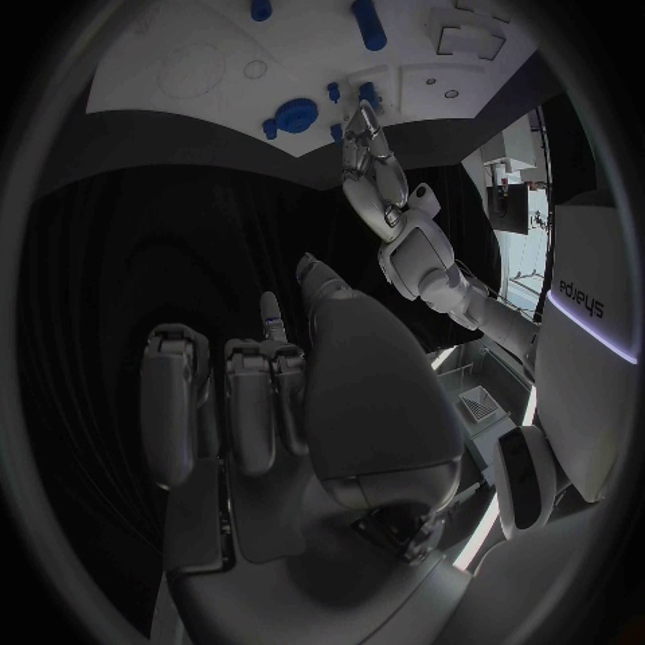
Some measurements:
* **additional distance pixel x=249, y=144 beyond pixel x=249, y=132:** 36 mm
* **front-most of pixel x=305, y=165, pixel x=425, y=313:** pixel x=305, y=165
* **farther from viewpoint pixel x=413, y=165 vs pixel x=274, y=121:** pixel x=413, y=165
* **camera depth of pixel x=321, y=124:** 241 mm
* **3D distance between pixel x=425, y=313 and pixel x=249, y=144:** 1293 mm
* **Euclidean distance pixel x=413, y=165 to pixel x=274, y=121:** 601 mm
